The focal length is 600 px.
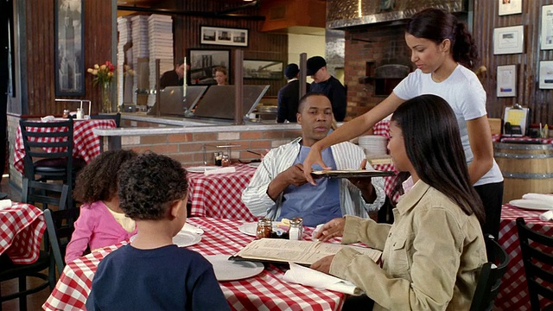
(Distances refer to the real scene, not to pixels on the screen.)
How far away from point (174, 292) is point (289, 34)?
1455 cm

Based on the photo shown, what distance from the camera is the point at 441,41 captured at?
91.4 inches

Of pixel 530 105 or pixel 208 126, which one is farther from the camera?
pixel 530 105

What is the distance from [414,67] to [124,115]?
183 inches

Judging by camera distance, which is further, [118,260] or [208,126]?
[208,126]

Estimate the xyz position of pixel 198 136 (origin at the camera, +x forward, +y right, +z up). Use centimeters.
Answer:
(480, -63, 15)

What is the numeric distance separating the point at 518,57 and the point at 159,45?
853 centimetres

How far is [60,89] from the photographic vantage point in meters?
8.53

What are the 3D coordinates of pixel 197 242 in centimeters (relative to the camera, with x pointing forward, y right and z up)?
(212, -28, -31)

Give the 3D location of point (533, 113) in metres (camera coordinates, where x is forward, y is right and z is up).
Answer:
(7.50, 3.24, 0.53)

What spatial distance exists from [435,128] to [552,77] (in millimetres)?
6356

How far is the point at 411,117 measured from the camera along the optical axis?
66.3 inches

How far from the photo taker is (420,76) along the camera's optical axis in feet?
8.43

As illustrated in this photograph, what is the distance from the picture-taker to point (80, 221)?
2566 millimetres

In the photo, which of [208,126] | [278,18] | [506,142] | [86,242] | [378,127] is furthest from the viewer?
[278,18]

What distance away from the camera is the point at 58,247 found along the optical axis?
2.53m

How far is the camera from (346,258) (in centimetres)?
168

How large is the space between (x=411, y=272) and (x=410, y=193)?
25 centimetres

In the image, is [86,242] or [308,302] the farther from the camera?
[86,242]

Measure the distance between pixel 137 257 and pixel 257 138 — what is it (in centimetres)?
370

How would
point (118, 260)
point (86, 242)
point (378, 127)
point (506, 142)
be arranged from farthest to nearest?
1. point (378, 127)
2. point (506, 142)
3. point (86, 242)
4. point (118, 260)

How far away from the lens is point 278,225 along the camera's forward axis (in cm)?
225

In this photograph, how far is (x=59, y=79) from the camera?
27.9 ft
